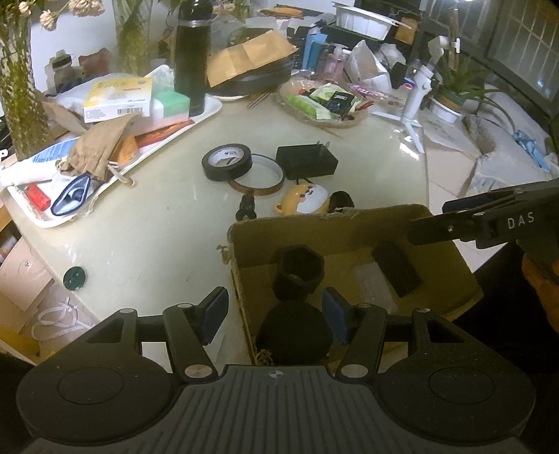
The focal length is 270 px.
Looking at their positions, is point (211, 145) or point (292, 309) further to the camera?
point (211, 145)

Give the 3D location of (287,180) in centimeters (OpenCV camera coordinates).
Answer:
(1.2, -7.1, 39.4)

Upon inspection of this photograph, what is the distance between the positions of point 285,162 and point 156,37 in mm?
958

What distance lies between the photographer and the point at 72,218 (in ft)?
0.894

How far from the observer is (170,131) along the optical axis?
0.411 meters

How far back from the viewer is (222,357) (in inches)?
8.49

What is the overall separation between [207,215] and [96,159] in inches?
6.59

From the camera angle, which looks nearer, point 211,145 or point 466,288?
point 466,288

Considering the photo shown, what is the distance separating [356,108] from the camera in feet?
1.952

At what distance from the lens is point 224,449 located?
0.114 feet

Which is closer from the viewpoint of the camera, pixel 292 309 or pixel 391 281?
pixel 292 309

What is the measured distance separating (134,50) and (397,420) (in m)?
0.610

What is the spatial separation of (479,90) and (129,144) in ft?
6.403

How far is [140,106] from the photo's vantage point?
1.077 ft

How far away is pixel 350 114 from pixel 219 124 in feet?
1.005

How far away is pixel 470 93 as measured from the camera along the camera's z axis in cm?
124.7

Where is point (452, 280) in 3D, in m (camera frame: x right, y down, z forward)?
(0.193, 0.058, 0.243)

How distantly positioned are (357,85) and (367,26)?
0.309 meters

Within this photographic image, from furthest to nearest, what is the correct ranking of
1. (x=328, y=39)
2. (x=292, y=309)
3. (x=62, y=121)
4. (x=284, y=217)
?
(x=328, y=39)
(x=62, y=121)
(x=284, y=217)
(x=292, y=309)

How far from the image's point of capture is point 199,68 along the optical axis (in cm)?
41.6

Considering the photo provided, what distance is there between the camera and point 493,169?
1.058 metres

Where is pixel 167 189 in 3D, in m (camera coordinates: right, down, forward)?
(-0.156, -0.053, 0.342)

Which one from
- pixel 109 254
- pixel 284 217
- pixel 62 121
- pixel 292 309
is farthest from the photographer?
pixel 62 121
